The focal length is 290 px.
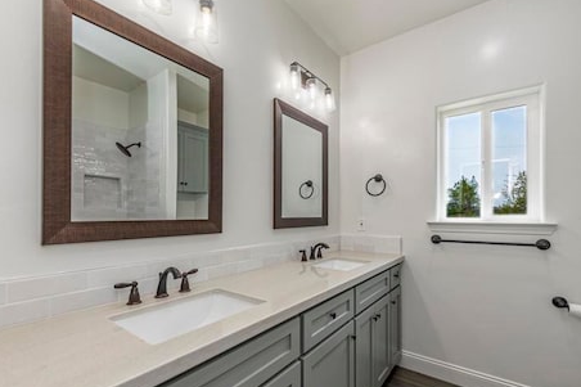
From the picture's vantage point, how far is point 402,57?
237cm

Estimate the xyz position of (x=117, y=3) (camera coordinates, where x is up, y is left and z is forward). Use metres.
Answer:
(0.75, 0.68, 1.21)

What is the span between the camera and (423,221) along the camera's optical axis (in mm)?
2171

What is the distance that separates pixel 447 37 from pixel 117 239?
8.19 ft

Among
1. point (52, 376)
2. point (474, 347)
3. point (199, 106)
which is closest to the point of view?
point (52, 376)

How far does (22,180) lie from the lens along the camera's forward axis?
3.10ft

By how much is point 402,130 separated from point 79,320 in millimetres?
2286

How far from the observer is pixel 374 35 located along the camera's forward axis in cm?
242

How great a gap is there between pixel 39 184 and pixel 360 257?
6.23 ft

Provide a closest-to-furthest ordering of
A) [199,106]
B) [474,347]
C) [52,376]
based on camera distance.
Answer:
[52,376]
[199,106]
[474,347]

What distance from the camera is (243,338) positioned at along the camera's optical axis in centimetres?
84

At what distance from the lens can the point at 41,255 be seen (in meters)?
0.96

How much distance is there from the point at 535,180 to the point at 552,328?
36.3 inches

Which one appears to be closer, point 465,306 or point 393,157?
point 465,306

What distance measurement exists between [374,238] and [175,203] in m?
1.66

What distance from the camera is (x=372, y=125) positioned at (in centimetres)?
249

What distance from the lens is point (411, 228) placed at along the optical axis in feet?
7.30

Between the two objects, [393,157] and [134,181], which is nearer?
[134,181]

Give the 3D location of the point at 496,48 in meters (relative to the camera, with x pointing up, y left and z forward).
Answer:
(0.98, -1.41, 1.97)

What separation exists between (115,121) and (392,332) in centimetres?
211

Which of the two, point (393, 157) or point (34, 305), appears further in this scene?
point (393, 157)

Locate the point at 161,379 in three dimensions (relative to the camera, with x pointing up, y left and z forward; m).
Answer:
(-0.42, 0.29, 0.65)

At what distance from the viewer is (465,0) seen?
2020 millimetres
